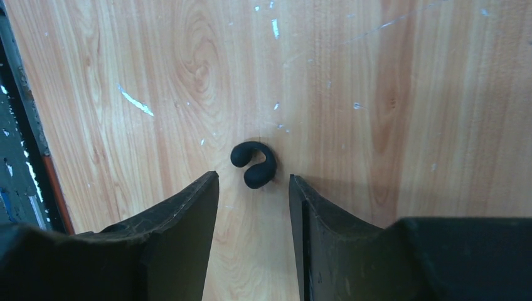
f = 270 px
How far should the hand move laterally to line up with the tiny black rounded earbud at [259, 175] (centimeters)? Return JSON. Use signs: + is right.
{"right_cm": 0.4}
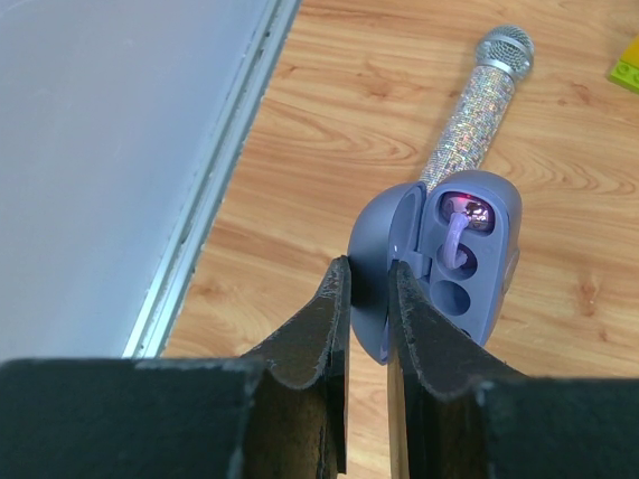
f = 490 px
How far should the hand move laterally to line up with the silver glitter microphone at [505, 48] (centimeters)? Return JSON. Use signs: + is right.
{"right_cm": 10.8}
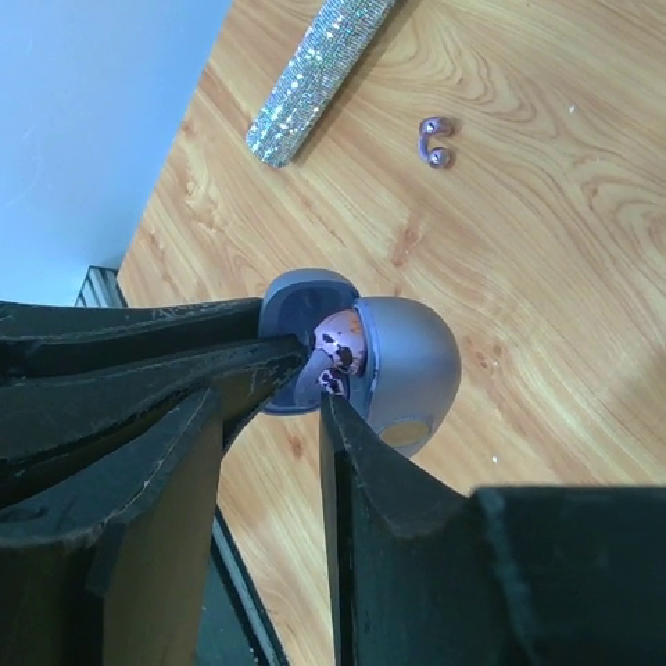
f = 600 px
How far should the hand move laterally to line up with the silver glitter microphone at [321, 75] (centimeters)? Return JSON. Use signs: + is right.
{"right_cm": 2.4}
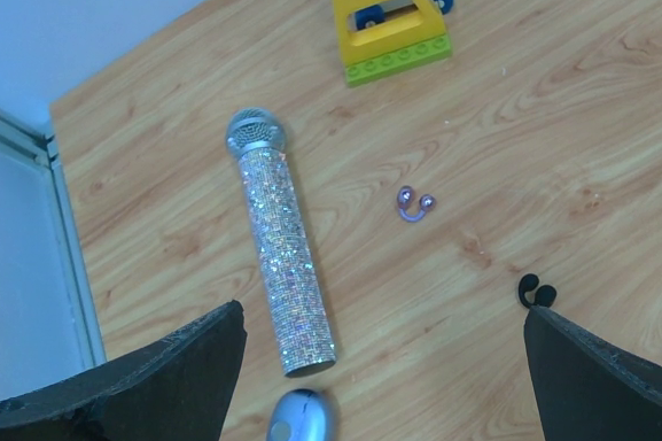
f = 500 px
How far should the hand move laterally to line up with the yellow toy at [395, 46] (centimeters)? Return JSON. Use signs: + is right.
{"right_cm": 0.6}
